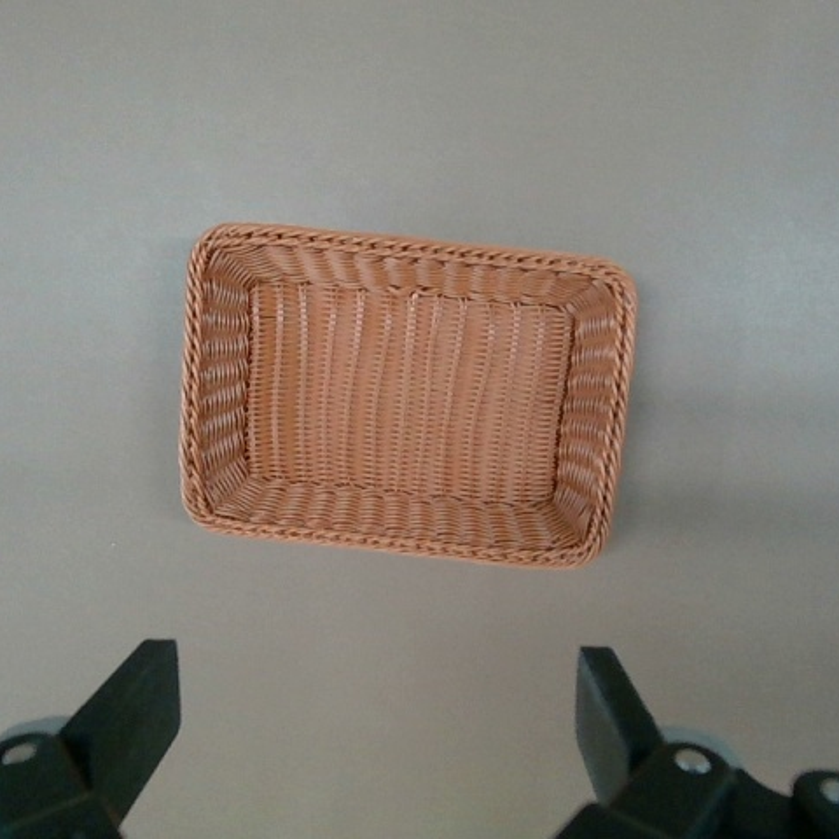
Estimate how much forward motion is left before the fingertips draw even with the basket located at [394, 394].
42.9 centimetres
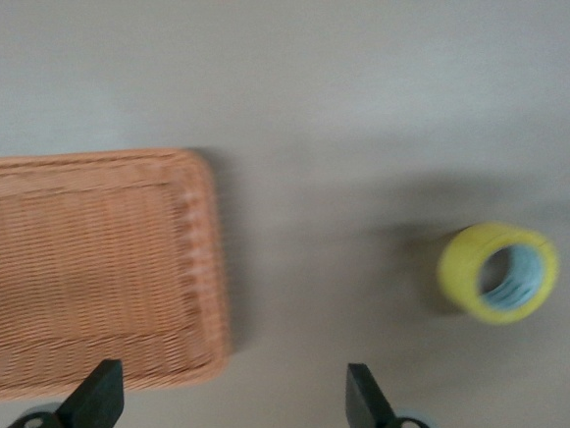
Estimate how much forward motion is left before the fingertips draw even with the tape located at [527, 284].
27.7 centimetres
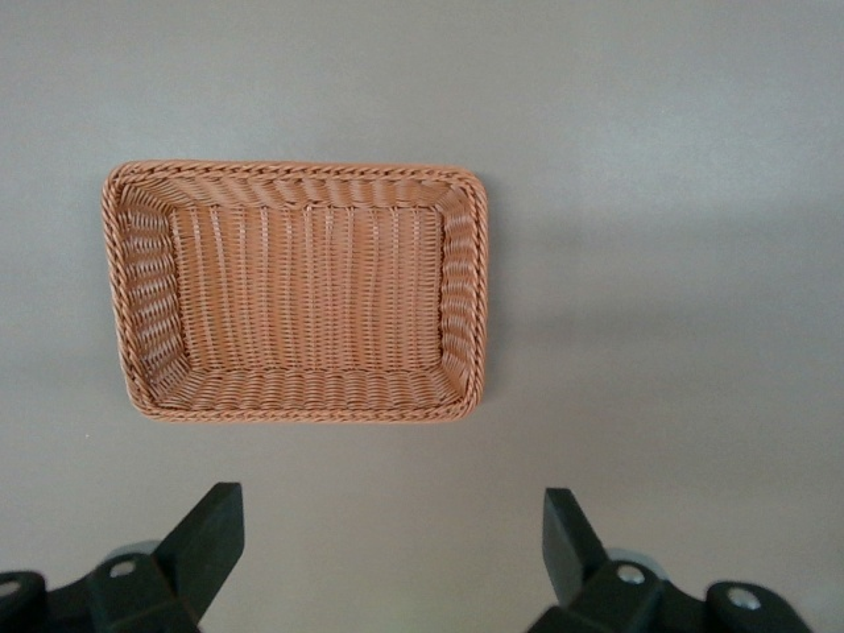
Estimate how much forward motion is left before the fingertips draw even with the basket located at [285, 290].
37.6 centimetres
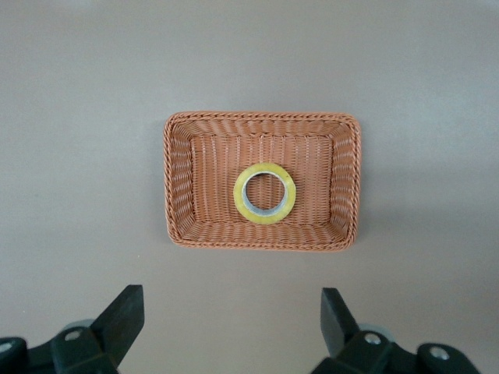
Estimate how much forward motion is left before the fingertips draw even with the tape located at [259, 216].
39.4 centimetres
